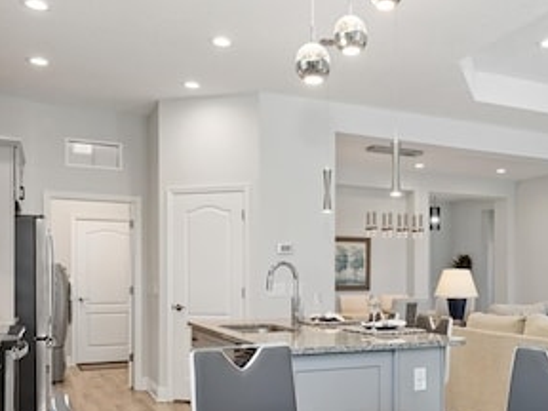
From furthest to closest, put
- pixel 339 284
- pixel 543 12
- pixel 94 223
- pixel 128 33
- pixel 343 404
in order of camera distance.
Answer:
pixel 339 284 > pixel 94 223 > pixel 128 33 > pixel 543 12 > pixel 343 404

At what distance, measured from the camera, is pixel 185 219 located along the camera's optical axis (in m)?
6.15

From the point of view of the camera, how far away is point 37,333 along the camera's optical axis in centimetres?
542

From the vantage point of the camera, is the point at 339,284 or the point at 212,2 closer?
the point at 212,2

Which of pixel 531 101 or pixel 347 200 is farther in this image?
pixel 347 200

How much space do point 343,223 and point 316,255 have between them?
4749 millimetres

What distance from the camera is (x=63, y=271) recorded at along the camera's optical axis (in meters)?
7.95

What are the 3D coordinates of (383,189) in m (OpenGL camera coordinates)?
(1.80, 0.25, -10.22)

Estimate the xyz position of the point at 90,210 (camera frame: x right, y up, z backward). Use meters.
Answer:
(-2.45, -0.11, -9.06)

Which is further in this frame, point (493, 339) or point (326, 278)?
point (326, 278)

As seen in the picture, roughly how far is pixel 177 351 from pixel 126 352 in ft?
10.2

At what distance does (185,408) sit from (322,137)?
283 cm

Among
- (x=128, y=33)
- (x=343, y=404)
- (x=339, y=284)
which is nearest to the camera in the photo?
(x=343, y=404)

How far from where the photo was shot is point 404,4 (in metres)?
3.98

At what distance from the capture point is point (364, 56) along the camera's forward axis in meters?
4.87

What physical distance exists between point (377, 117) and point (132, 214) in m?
2.78

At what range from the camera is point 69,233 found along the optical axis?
29.3 feet

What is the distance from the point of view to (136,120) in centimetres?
699

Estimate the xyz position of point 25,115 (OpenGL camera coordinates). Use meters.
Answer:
(-2.33, 0.82, -6.56)

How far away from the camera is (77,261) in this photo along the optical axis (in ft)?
29.1

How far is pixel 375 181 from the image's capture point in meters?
9.59

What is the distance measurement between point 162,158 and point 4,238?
1.71 meters

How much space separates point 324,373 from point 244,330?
1218 mm
